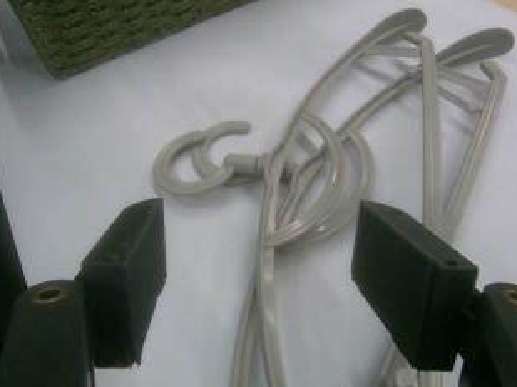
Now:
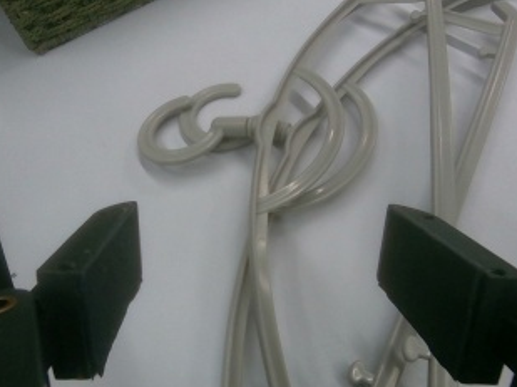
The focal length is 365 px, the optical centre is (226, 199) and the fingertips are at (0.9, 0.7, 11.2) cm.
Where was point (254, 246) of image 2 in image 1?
[261, 278]
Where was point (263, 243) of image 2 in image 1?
[269, 276]
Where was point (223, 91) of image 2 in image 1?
[233, 127]
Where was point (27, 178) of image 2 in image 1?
[46, 198]
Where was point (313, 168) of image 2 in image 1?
[318, 207]
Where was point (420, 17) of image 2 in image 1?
[416, 72]
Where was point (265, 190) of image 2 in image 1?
[272, 225]
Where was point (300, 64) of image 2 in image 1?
[306, 107]
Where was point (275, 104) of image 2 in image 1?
[283, 145]
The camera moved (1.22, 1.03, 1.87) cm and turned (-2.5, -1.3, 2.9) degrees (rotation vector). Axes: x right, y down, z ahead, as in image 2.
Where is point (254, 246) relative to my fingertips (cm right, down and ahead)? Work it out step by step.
Same point in image 1: (261, 278)
Lens distortion: small
With the camera's turn undone = (261, 278) rotated by (2.5, 1.3, -2.9) degrees = (273, 260)
Parallax in x = 273 - 254 = 19 px
Pixels from centre = 273 - 226 = 47 px
Depth = (focal length × move right - pixels from centre × move ahead) / parallax = (365 × 1.22 - 47 × 1.87) / 19 = (445.3 - 87.89) / 19 = 357.41 / 19 = 18.8 cm
Right of the camera = (x - centre x) × depth / focal length = (254 - 226) × 18.8 / 365 = 1.4 cm
Down from the camera = (y - centre y) × depth / focal length = (246 - 199) × 18.8 / 365 = 2.4 cm
Offset = (right, down, depth) - fingertips = (1.4, 2.4, 18.8) - (0.9, 0.7, 11.2) = (0.5, 1.7, 7.6) cm
Would the fingertips close on that exact spot? no
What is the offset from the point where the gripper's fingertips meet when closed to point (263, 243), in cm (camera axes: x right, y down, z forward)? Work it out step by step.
Same point in image 1: (269, 276)
Lens distortion: small
With the camera's turn undone = (269, 276) rotated by (2.5, 1.3, -2.9) degrees = (280, 257)
Parallax in x = 280 - 263 = 17 px
Pixels from centre = 280 - 226 = 54 px
Depth = (focal length × move right - pixels from centre × move ahead) / parallax = (365 × 1.22 - 54 × 1.87) / 17 = (445.3 - 100.98) / 17 = 344.32 / 17 = 20.3 cm
Right of the camera = (x - centre x) × depth / focal length = (263 - 226) × 20.3 / 365 = 2.1 cm
Down from the camera = (y - centre y) × depth / focal length = (243 - 199) × 20.3 / 365 = 2.4 cm
Offset = (right, down, depth) - fingertips = (2.1, 2.4, 20.3) - (0.9, 0.7, 11.2) = (1.2, 1.7, 9.1) cm
Would the fingertips close on that exact spot? no
